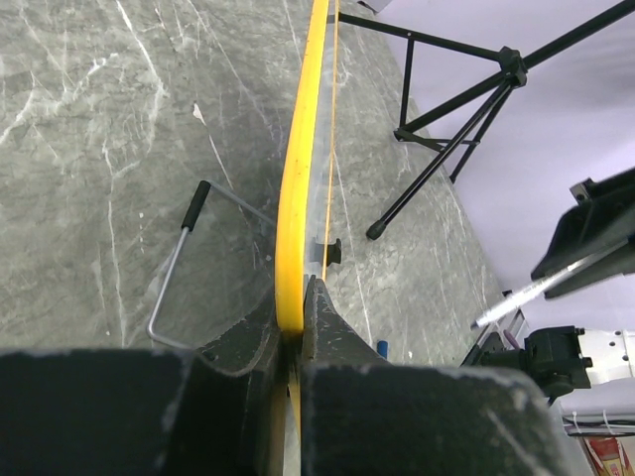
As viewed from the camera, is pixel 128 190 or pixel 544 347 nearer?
pixel 128 190

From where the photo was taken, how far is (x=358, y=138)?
610 mm

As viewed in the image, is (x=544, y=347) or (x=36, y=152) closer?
(x=36, y=152)

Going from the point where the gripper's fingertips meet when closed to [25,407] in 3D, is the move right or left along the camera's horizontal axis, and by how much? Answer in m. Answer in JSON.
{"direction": "left", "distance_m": 0.018}

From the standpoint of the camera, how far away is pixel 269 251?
0.394 metres

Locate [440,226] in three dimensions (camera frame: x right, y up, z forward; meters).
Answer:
(0.229, 0.026, 0.718)

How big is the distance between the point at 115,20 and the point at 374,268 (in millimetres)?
391

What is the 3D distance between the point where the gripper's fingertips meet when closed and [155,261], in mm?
194

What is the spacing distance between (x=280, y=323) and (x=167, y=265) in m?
0.238

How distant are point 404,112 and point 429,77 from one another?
0.255 metres

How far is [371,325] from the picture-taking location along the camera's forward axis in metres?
0.470

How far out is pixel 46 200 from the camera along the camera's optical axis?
0.859 ft

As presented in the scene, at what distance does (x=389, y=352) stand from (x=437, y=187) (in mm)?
414

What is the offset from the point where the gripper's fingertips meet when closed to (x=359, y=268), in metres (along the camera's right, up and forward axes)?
(0.061, -0.017, 0.344)

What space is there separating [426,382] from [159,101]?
0.387 meters

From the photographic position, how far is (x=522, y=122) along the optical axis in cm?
77.1

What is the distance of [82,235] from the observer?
10.67 inches

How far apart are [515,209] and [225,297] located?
704mm

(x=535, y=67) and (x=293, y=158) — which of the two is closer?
(x=293, y=158)

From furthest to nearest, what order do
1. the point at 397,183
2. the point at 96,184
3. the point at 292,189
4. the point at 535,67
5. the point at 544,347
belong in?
the point at 535,67 → the point at 397,183 → the point at 544,347 → the point at 96,184 → the point at 292,189

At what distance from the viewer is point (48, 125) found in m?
0.280

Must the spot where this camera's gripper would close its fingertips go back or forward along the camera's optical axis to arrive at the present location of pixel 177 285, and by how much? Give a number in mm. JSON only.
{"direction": "forward", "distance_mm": 159}

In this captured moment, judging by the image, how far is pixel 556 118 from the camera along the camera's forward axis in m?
0.737

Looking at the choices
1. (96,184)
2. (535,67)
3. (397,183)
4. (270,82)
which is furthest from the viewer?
(535,67)

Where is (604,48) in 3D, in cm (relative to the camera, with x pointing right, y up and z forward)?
(50.5, 33.7, 67.2)

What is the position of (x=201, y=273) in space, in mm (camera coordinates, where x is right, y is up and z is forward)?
(-97, -28, 328)

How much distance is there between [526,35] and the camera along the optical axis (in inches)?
29.00
